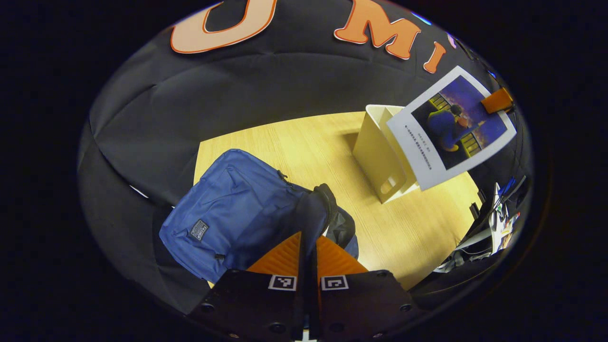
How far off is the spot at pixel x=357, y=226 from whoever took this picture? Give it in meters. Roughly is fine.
0.34

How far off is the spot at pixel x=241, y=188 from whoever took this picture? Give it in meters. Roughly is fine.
0.28

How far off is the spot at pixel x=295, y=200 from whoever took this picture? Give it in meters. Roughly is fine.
0.29

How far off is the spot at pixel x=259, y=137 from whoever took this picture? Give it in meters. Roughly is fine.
0.51

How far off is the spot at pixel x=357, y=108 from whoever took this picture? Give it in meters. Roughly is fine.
0.57

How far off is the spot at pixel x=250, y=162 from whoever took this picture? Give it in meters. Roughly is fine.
0.30

